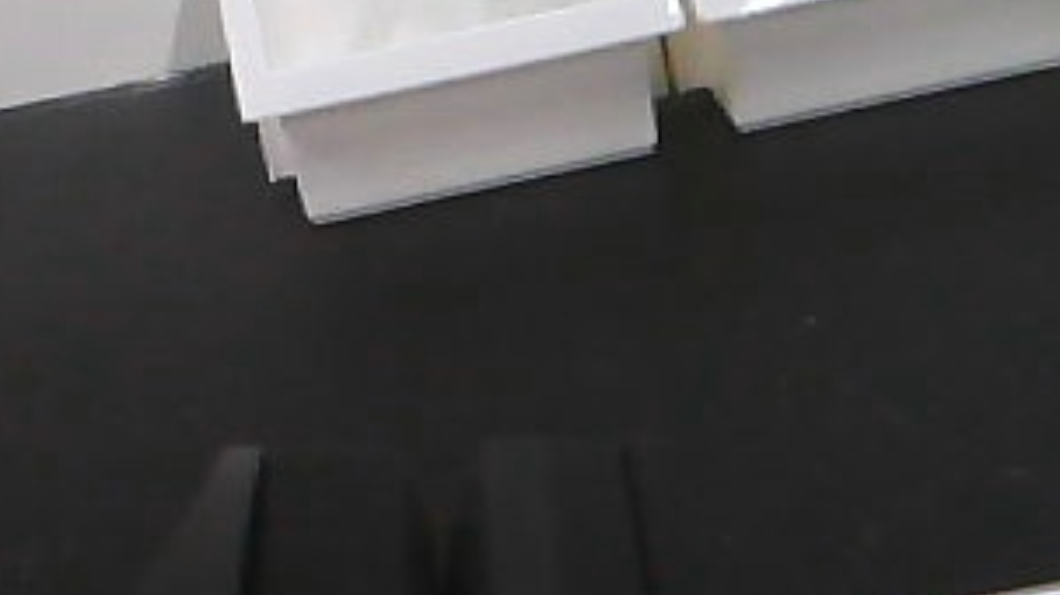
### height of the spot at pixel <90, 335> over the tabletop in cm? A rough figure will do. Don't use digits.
Zero centimetres.

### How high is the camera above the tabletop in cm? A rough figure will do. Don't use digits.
Twenty-six centimetres.

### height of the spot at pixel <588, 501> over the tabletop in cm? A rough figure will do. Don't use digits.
Twenty centimetres.

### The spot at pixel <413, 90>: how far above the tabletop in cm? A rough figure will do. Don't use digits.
Five centimetres.

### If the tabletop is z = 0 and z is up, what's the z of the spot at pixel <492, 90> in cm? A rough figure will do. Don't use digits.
Four centimetres.

